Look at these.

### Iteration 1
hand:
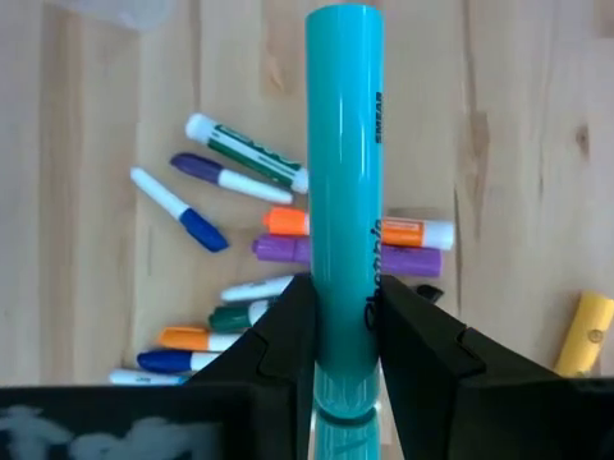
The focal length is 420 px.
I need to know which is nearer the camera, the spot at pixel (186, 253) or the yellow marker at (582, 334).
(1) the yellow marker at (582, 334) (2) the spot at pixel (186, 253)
(1)

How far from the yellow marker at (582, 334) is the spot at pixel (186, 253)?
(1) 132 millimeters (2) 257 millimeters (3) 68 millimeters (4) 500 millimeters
(2)

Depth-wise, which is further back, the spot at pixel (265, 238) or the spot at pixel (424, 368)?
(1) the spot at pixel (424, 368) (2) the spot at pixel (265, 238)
(2)

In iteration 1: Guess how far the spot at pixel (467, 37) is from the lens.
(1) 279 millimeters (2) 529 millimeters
(1)


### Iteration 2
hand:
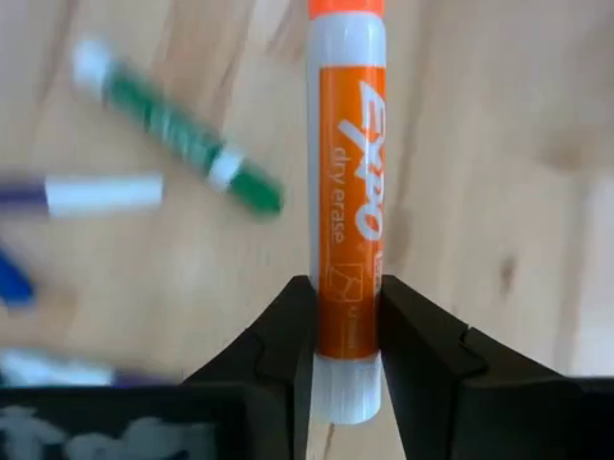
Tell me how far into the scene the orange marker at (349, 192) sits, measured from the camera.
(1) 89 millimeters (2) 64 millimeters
(1)

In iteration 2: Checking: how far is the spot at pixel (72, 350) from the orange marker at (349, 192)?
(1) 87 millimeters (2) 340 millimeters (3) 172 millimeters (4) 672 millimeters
(3)

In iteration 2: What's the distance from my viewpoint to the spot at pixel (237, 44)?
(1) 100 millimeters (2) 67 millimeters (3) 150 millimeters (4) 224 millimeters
(4)

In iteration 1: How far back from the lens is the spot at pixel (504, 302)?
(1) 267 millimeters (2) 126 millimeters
(1)

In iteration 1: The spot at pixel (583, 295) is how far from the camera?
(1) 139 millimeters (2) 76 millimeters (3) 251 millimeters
(3)

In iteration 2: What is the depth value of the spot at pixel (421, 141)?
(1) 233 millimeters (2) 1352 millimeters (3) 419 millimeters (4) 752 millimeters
(1)

